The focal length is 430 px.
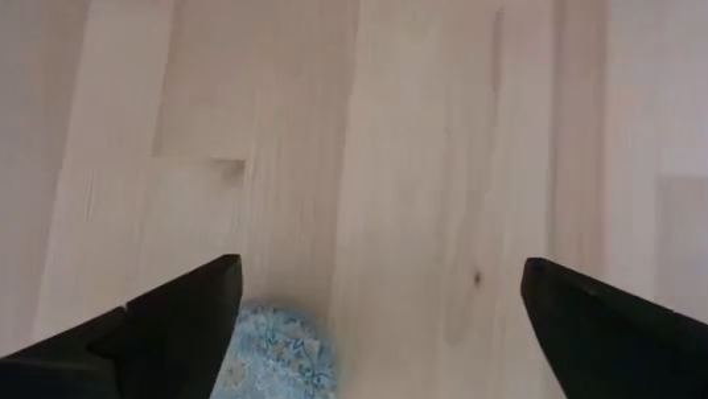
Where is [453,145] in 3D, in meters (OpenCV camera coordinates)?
(0.046, -0.025, 0.201)

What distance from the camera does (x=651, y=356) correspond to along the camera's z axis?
2.71 inches

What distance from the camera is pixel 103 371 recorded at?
0.05 meters

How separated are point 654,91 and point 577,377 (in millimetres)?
170

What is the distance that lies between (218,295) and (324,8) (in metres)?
0.17

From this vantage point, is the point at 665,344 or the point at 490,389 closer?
the point at 665,344

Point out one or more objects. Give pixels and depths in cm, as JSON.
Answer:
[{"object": "tin", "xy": [274, 370], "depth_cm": 15.7}]

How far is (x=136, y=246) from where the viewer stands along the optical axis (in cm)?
20.1

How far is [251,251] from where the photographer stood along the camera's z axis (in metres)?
0.20

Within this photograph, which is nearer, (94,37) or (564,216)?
(564,216)

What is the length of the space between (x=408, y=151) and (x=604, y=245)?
9.6 cm

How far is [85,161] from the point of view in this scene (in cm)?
20.8

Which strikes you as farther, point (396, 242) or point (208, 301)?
point (396, 242)

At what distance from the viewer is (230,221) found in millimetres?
201

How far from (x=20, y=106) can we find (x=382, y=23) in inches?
7.47

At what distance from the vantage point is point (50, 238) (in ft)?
0.67

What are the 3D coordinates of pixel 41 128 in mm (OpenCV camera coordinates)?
(-159, -36, 211)

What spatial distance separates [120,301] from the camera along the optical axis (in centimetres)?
19.8
